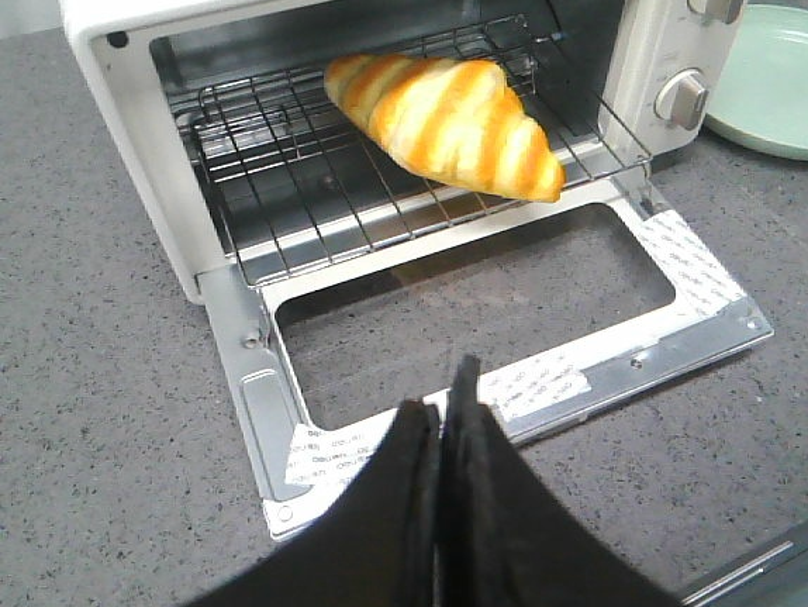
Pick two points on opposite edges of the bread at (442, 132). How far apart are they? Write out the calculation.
Physical size ≈ 6.3 cm
Endpoints: (433, 178), (458, 63)
Size in the image = √((458 - 433)² + (178 - 63)²) = 118 px
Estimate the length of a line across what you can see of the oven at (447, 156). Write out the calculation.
Physical size ≈ 35.4 cm
Endpoints: (172, 263), (728, 48)
Size in the image = √((728 - 172)² + (263 - 48)²) = 596 px
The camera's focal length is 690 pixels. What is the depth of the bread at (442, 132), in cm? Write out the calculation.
Distance = focal length × physical size / size in the image = 690 × 6.3 / 118 = 36.8 cm
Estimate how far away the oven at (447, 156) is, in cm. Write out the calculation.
Distance = focal length × physical size / size in the image = 690 × 35.4 / 596 = 41.0 cm
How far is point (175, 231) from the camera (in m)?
0.361
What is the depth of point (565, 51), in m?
0.474
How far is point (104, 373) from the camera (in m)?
0.403
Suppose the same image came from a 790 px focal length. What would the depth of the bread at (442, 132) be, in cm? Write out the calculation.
Distance = focal length × physical size / size in the image = 790 × 6.3 / 118 = 42.2 cm
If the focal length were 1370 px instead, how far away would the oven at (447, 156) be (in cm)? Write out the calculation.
Distance = focal length × physical size / size in the image = 1370 × 35.4 / 596 = 81.4 cm
